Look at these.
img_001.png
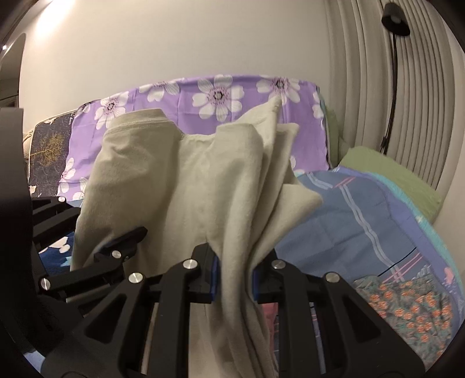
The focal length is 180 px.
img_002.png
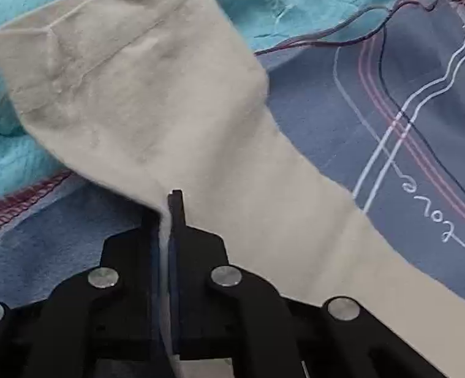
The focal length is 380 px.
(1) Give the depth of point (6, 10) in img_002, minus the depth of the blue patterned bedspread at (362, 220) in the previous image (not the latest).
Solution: -24.1 cm
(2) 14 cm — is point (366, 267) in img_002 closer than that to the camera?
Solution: No
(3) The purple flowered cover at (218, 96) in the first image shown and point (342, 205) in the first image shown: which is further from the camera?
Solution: The purple flowered cover at (218, 96) in the first image shown
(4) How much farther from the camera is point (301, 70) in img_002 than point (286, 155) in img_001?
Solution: 12.5 cm
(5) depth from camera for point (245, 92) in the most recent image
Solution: 17.2 cm
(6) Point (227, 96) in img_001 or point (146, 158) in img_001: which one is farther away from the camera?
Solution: Point (227, 96) in img_001
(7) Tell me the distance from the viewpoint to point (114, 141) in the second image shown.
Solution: 12.6 cm
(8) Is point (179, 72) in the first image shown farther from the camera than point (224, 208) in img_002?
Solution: Yes
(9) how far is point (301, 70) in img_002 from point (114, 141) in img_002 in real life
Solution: 13.9 cm
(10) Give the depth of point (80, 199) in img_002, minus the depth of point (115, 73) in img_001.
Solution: -61.9 cm
